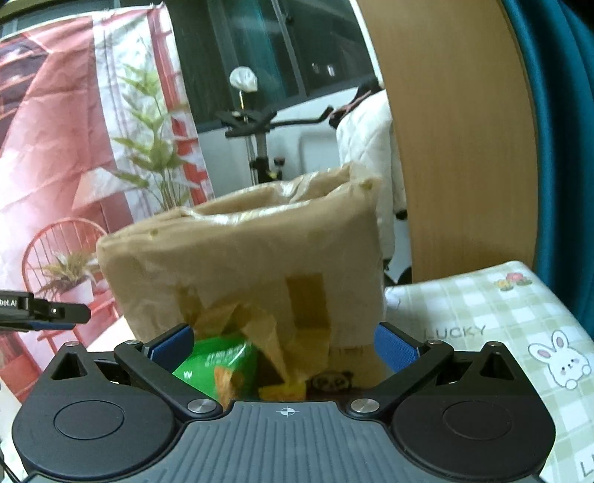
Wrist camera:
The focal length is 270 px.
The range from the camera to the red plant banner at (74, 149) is 79.8 cm.
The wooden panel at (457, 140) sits 48.1 cm from the camera.
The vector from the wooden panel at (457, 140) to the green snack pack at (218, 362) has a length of 60.6 cm.
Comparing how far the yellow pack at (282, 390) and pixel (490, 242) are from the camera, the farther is pixel (490, 242).
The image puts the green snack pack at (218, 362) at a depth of 23.0 cm.
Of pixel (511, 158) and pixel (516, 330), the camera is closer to pixel (516, 330).
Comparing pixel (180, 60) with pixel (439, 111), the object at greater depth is pixel (180, 60).
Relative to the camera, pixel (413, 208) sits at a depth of 62.5 cm.
